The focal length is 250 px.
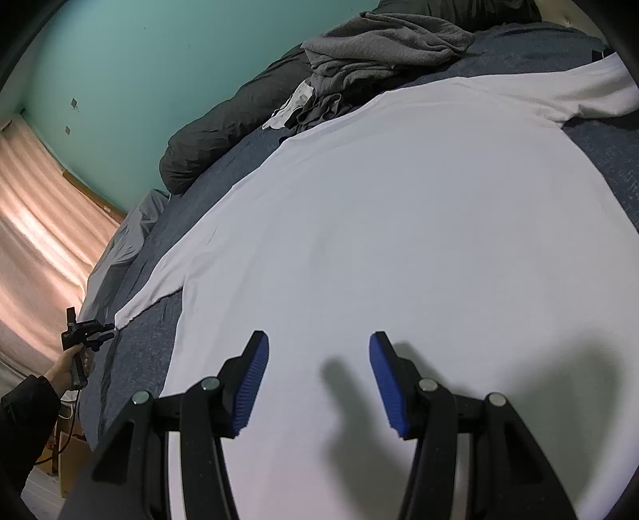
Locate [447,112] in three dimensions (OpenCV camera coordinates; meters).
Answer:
(0.129, -0.160, 0.180)

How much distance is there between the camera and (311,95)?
0.395 metres

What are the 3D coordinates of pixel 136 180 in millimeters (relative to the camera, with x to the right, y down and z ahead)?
(-1058, -540, 1062)

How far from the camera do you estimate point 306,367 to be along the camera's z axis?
140mm

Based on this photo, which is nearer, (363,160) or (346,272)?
(346,272)

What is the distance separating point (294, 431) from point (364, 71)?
19.40 inches

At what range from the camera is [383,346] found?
0.092 metres

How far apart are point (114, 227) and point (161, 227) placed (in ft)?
3.038

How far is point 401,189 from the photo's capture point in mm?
170

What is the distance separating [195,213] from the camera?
502 millimetres

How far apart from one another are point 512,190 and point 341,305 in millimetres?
134

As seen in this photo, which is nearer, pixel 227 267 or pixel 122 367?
pixel 227 267

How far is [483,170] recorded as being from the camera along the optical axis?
13.1 cm

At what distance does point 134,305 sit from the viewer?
406mm

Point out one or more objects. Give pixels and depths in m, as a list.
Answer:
- white long-sleeved shirt (399, 223): 0.156 m

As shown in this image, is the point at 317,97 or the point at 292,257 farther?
the point at 317,97

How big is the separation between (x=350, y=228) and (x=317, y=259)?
3.4 cm

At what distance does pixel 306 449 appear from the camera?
0.354 feet
